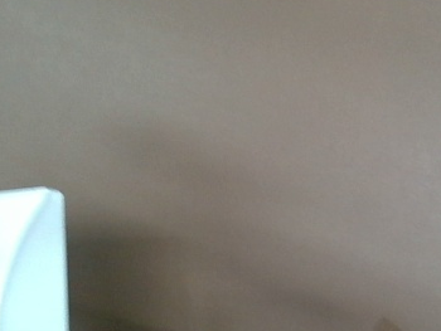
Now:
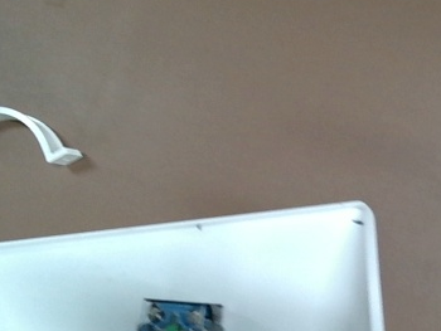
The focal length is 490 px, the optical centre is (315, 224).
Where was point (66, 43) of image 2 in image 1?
out of view
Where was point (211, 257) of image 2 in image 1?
out of view
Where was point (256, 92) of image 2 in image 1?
[103, 79]
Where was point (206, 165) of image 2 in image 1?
[62, 143]
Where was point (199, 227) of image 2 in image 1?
out of view
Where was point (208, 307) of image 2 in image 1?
out of view
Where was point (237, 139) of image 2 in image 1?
[87, 121]
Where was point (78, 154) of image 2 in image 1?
out of view
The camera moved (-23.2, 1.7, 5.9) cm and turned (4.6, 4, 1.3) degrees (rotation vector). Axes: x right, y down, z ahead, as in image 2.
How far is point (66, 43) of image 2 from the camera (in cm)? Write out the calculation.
Same point in image 1: out of view, so can't triangulate
Estimated depth ≈ 54.7 cm
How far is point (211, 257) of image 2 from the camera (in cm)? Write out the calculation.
Same point in image 1: out of view, so can't triangulate
Estimated depth ≈ 28.2 cm
